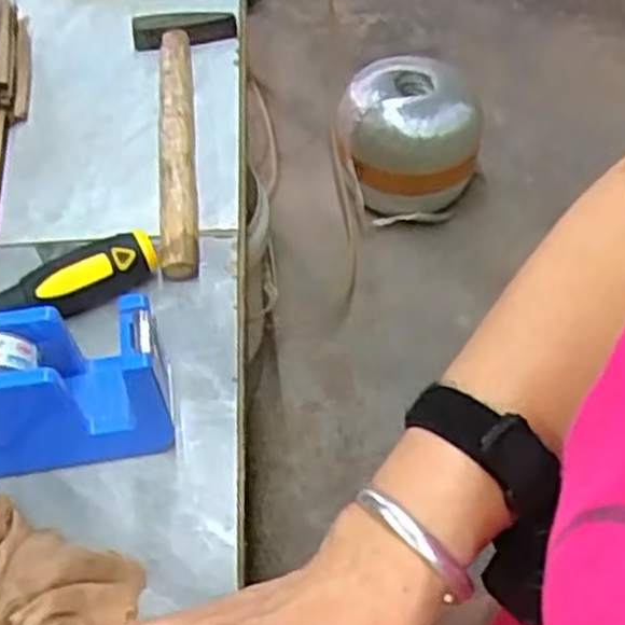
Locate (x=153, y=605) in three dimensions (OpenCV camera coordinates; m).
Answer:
(-0.074, 0.136, 0.389)

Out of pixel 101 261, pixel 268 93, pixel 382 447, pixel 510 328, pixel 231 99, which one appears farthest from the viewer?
pixel 268 93

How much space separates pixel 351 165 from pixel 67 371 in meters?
1.03

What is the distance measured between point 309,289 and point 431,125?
31.7cm

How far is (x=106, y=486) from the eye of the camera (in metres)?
0.43

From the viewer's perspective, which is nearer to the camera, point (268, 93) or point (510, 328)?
point (510, 328)

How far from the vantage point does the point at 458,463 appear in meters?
0.33

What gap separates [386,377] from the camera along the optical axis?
4.334ft

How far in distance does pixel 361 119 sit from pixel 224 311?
3.051ft

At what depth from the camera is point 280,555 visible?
3.613 feet

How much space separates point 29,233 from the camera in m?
0.53

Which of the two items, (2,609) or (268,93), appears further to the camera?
(268,93)

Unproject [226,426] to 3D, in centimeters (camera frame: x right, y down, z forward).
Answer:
(-4.5, 6.0, 44.9)

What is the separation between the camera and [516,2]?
1822mm

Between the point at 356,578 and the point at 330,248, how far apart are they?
3.818 feet

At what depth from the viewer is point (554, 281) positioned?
364mm

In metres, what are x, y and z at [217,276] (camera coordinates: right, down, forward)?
(-0.057, -0.021, 0.510)

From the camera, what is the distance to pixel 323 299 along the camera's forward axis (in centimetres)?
138.4

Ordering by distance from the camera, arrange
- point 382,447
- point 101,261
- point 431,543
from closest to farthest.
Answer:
point 431,543 → point 101,261 → point 382,447

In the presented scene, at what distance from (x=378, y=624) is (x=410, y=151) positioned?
3.666 ft

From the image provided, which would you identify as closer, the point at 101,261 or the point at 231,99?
the point at 101,261

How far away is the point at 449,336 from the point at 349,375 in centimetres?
18.0

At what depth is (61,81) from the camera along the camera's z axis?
621 mm
